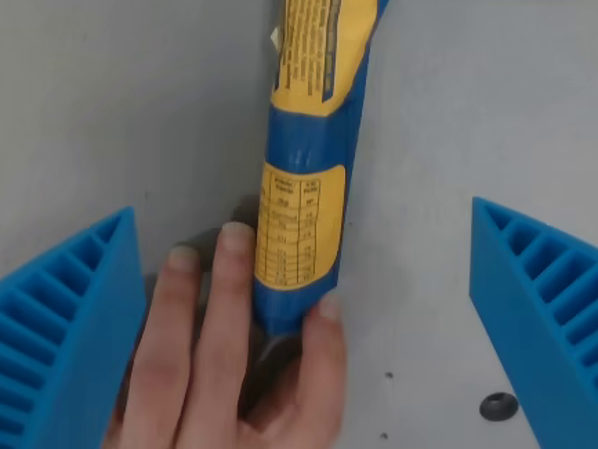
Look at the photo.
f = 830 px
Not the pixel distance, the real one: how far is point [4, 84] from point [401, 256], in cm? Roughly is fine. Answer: Roughly 17 centimeters
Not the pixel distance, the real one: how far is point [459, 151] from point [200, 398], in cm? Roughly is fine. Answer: Roughly 13 centimeters
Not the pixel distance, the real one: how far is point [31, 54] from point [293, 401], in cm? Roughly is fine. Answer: Roughly 16 centimeters
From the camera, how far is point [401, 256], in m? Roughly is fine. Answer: Roughly 0.35 meters
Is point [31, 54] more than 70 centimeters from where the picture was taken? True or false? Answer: False
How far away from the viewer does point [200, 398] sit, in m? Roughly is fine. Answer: Roughly 0.29 meters
